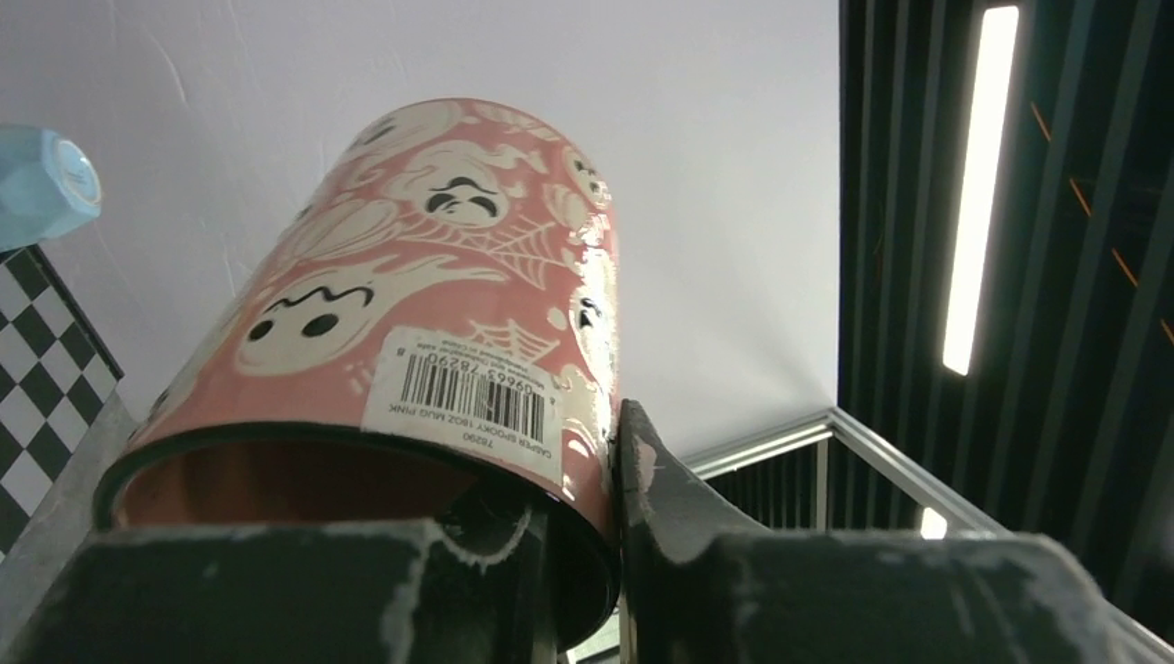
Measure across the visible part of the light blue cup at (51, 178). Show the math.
Physical size ≈ 7.1 cm
Edges: (51, 130), (51, 237)
Apparent size = 237 - 130 = 107 px
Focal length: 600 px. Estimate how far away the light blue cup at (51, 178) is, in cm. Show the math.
Depth = focal length × physical size / apparent size = 600 × 7.1 / 107 = 39.8 cm
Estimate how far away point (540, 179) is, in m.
0.143
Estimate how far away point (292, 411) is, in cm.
8.1
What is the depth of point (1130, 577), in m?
1.852
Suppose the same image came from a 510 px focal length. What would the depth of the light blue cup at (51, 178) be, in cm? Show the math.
Depth = focal length × physical size / apparent size = 510 × 7.1 / 107 = 33.8 cm
